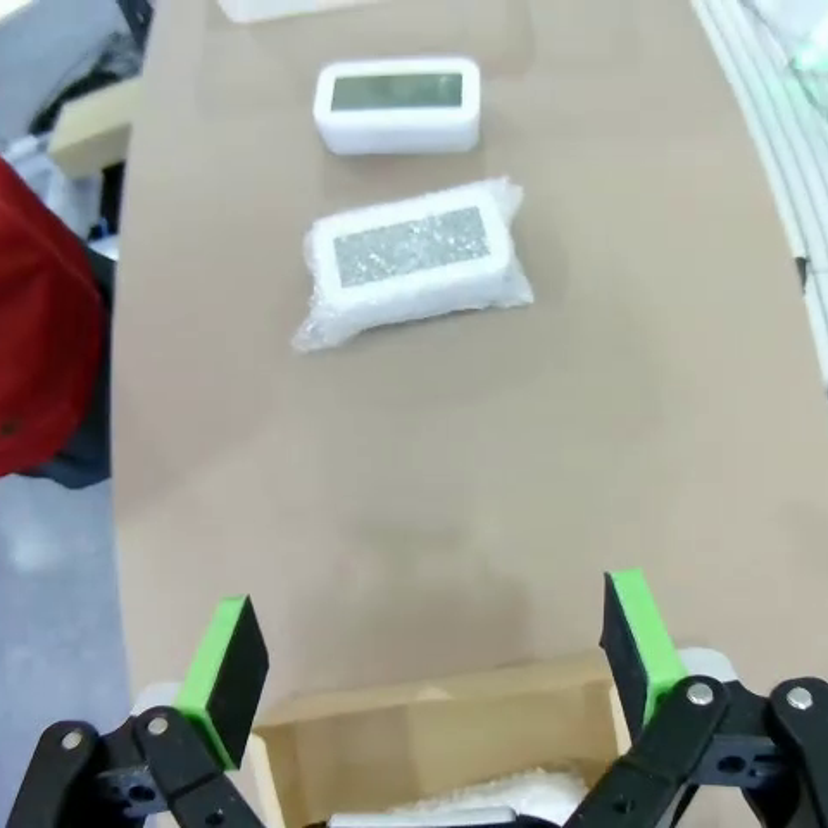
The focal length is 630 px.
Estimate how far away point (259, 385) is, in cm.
48.3
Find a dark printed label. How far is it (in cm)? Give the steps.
Position in the image: (414, 261)
Endpoints: (337, 263), (483, 230)
Size in the image = √((483 - 337)² + (263 - 230)²) = 150 px
Actual size ≈ 10.7 cm
Depth = focal length · actual size / size in the image = 630 · 10.7 / 150 = 44.9 cm
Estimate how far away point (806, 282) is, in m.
0.593
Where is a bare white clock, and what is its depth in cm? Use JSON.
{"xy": [397, 102], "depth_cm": 46.6}
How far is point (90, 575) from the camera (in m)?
1.439
